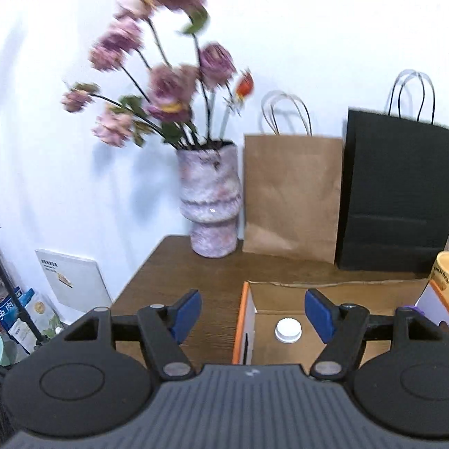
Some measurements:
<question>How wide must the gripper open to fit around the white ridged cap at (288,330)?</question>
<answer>Close to 4.1 cm.</answer>
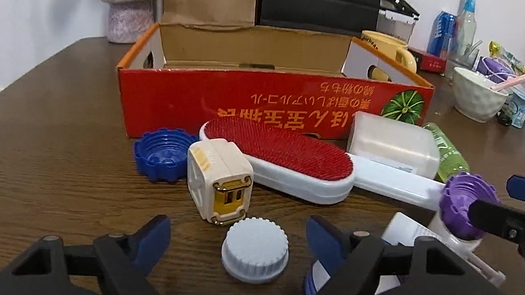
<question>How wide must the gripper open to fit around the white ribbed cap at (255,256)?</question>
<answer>Close to 3.9 cm.</answer>
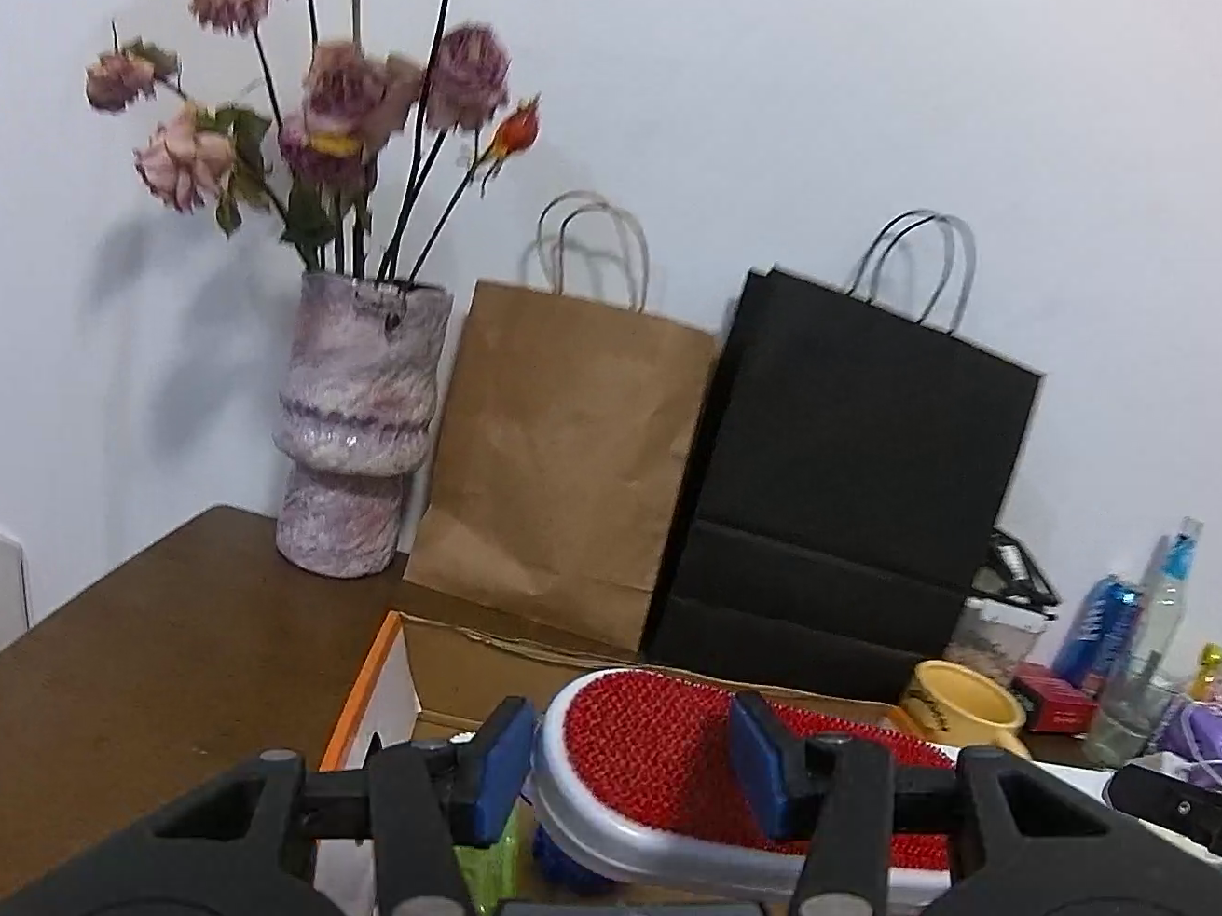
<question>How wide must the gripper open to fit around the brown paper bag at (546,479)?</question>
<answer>Close to 20.6 cm.</answer>
